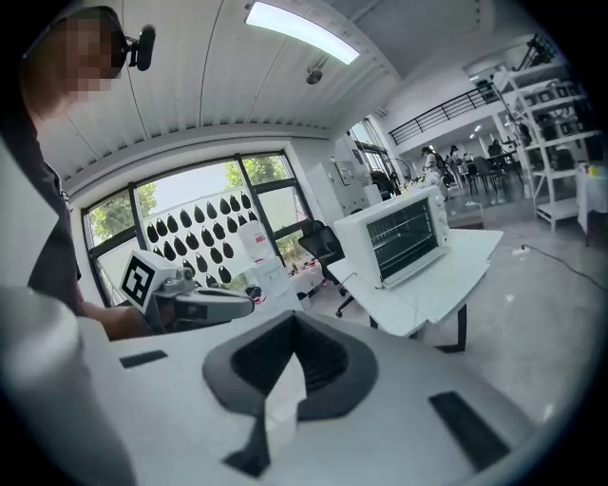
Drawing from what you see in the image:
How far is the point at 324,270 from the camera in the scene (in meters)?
1.533

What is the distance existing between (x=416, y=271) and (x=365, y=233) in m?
0.268

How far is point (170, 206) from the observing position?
1574mm

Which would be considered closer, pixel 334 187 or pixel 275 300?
pixel 275 300

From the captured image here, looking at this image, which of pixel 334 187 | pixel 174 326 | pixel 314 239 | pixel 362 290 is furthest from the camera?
pixel 334 187

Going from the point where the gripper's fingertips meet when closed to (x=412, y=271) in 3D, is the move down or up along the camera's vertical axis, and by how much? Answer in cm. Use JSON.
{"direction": "down", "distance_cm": 5.0}

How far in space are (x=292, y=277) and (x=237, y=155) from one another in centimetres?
218.2

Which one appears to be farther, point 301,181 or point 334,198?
point 301,181

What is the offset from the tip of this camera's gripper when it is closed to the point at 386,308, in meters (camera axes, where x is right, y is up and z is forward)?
(0.274, -0.144, 0.266)

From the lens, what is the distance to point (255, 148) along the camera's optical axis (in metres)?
2.165

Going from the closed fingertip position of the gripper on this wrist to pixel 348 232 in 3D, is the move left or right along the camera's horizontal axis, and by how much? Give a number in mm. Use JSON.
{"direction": "right", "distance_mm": 186}

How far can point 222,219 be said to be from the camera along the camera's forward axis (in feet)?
6.418

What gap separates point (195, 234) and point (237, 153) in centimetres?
147.4

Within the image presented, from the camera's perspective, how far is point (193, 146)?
1475 millimetres

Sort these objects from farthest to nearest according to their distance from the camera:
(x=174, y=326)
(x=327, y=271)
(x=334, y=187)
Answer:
(x=334, y=187) > (x=327, y=271) > (x=174, y=326)

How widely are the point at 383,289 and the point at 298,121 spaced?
10.170 feet

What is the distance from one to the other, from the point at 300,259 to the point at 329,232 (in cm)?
85.0

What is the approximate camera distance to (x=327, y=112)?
2.198 meters

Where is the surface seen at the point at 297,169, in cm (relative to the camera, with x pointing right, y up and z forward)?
(0.1, 136.5, 249.1)

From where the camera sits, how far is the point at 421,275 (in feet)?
1.340

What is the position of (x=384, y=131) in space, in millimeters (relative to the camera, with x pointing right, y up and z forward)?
(4124, 5330, 5218)

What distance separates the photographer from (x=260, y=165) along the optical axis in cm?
233.4

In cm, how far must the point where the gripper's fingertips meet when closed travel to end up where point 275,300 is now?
163.2

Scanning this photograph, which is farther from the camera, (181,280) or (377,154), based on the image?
(377,154)

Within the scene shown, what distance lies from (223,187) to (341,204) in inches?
71.95

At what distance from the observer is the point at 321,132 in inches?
107.22

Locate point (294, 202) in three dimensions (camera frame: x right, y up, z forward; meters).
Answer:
(-0.070, 0.752, 2.616)
